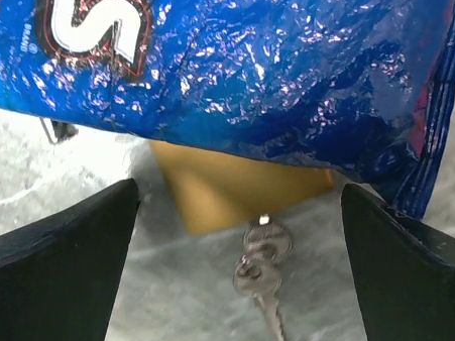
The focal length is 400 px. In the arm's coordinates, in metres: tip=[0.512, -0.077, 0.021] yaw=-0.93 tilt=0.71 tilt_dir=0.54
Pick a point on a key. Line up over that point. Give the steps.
Key: pixel (266, 239)
Spot straight below the gripper: (239, 190)
Gap right in the image: about 0.011 m
Gap up in the image: about -0.019 m
Image right, in the arm's axes = (cos(yaw), sin(yaw)) = (cos(-0.93), sin(-0.93)) = (0.598, -0.802)
Image up, in the arm's axes = (-sin(yaw), cos(yaw)) = (0.802, 0.598)
Move = gap right * image right + gap up * image up = 0.011 * (0.598, -0.802) + (-0.019) * (0.802, 0.598) = (-0.009, -0.020) m
New position = tip + move = (0.512, -0.077) + (-0.009, -0.020) = (0.503, -0.097) m
Length of the move = sqrt((-0.009)^2 + (-0.020)^2) = 0.022 m
Already lined up (within 0.02 m)? 0.022 >= 0.02, so no
